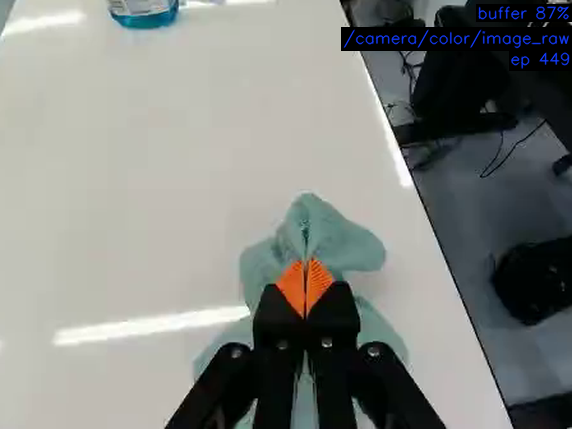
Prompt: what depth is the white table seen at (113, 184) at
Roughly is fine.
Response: 0.39 metres

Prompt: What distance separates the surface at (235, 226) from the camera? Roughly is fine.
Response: 0.35 metres

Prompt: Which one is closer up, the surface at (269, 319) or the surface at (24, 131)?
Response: The surface at (269, 319)

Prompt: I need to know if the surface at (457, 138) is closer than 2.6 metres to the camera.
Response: Yes

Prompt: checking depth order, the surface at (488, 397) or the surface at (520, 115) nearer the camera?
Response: The surface at (488, 397)

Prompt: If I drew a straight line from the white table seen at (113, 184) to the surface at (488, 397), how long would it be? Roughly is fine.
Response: 0.47 metres

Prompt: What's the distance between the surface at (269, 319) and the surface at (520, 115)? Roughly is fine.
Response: 1.74 metres

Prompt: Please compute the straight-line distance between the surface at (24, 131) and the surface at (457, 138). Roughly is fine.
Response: 1.49 metres

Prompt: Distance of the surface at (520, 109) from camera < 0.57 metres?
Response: No

